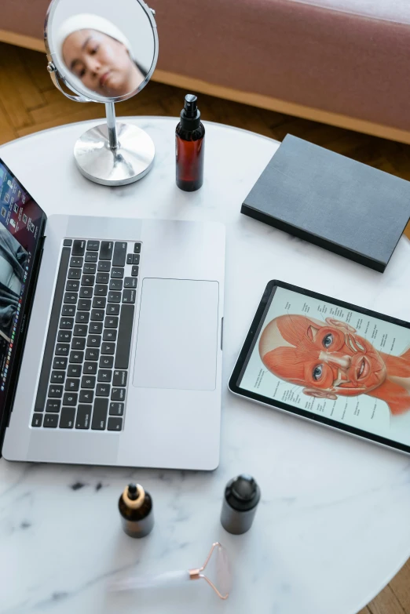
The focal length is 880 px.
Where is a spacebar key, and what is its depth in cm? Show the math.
Location: (124, 336)
Edges: (121, 368), (127, 304)
Apparent size = sqrt((127 - 121)**2 + (368 - 304)**2) = 64 px
Actual size ~ 9.0 cm
Distance = focal length * actual size / apparent size = 880 * 9.0 / 64 = 123.8 cm
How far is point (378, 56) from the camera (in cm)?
173.1
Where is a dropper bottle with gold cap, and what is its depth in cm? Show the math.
Location: (136, 510)
Edges: (132, 484), (140, 536)
Apparent size = sqrt((140 - 132)**2 + (536 - 484)**2) = 53 px
Actual size ~ 6.5 cm
Distance = focal length * actual size / apparent size = 880 * 6.5 / 53 = 107.9 cm
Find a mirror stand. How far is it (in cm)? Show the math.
Location: (114, 152)
Edges: (74, 151), (154, 152)
Apparent size = sqrt((154 - 74)**2 + (152 - 151)**2) = 80 px
Actual size ~ 12.7 cm
Distance = focal length * actual size / apparent size = 880 * 12.7 / 80 = 139.7 cm
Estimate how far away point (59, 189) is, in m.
1.379
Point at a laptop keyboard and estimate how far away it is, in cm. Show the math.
Location: (89, 336)
Edges: (74, 427), (105, 241)
Apparent size = sqrt((105 - 74)**2 + (427 - 241)**2) = 189 px
Actual size ~ 26.5 cm
Distance = focal length * actual size / apparent size = 880 * 26.5 / 189 = 123.4 cm
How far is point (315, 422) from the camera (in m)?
1.184
